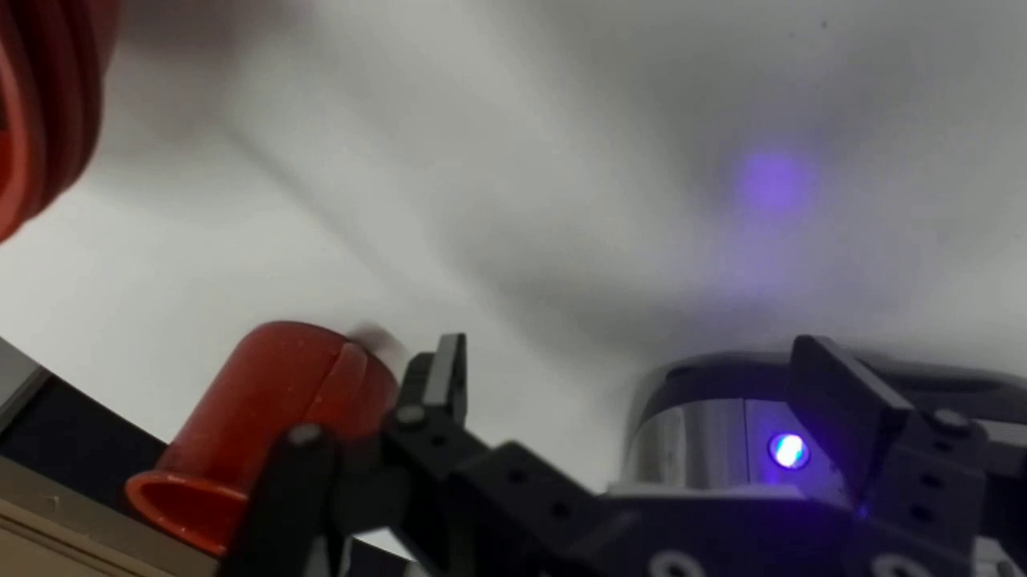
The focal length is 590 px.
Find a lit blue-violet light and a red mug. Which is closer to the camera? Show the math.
Lit blue-violet light: pixel (789, 451), depth ≈ 17.7 cm
Red mug: pixel (273, 401), depth ≈ 23.6 cm
Comparison: 17.7 < 23.6
Answer: lit blue-violet light
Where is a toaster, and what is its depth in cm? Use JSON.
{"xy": [694, 441], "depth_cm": 18.9}
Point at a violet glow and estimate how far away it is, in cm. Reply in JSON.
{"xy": [774, 183], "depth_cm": 16.4}
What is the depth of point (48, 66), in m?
0.12
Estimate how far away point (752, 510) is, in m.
0.09
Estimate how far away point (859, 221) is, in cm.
16.7
